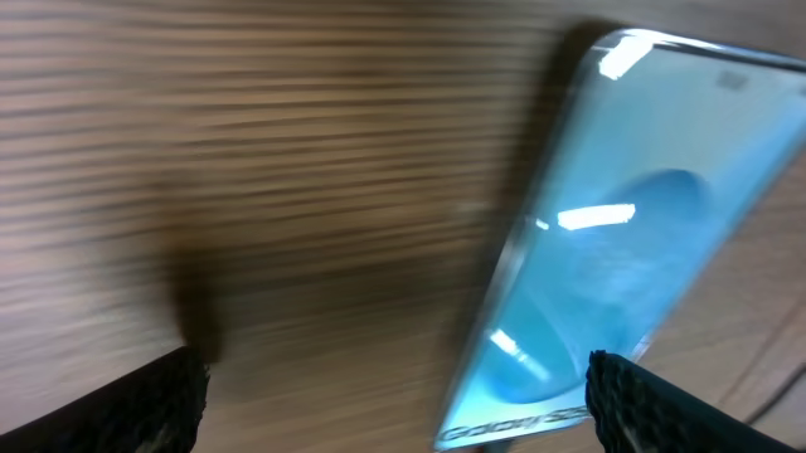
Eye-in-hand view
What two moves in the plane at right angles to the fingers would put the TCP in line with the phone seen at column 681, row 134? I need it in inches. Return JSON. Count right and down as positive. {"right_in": 2.5, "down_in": -2.0}
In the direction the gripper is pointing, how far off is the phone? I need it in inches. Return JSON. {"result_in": 0.8}
